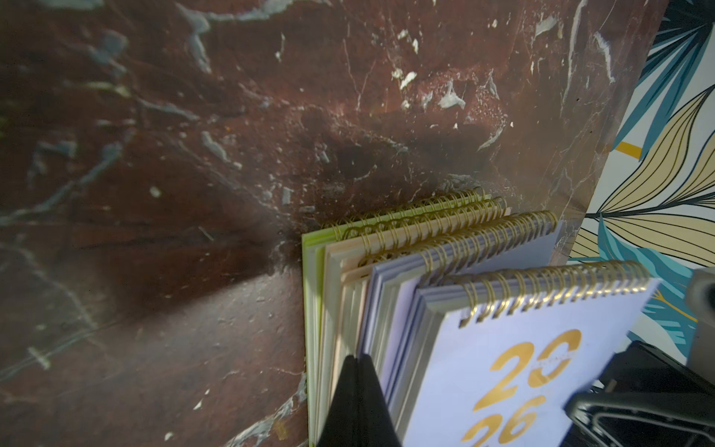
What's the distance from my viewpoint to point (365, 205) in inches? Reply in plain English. Point (365, 205) sits about 5.4 in away.
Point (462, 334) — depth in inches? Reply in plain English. The depth is 3.5 in.
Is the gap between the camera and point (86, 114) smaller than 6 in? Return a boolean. true
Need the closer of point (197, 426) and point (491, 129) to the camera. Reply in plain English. The closer one is point (197, 426).
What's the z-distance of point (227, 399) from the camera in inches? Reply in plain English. About 4.8 in.
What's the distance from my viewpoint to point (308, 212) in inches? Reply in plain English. Approximately 4.6 in.
